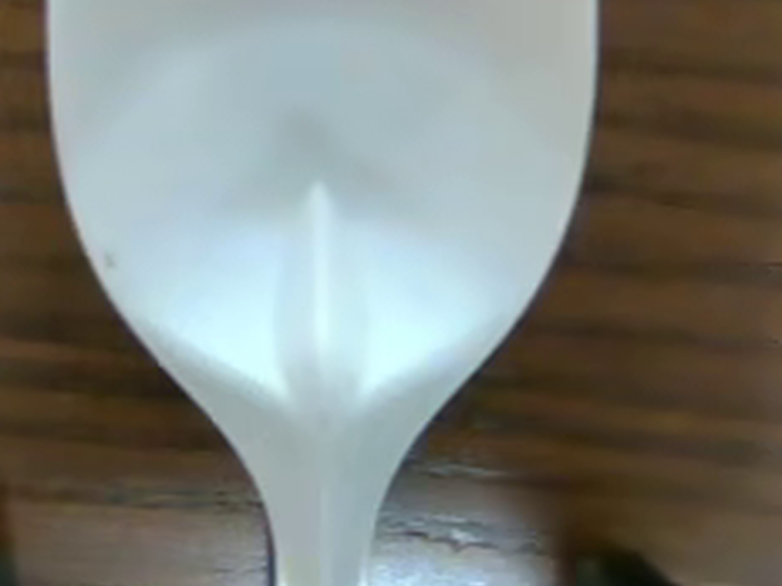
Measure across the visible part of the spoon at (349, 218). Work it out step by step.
Real size ≈ 3.7 cm
Opposite edges: (75, 218), (567, 218)
Apparent size = 567 - 75 = 492 px
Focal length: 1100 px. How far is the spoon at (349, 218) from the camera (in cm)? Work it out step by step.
Distance from the camera = focal length × real size / apparent size = 1100 × 3.7 / 492 = 8.3 cm
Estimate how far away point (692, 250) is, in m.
0.091
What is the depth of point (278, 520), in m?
0.088
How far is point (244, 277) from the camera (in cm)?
8.3
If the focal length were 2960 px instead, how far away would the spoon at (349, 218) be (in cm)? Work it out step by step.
Distance from the camera = focal length × real size / apparent size = 2960 × 3.7 / 492 = 22.3 cm
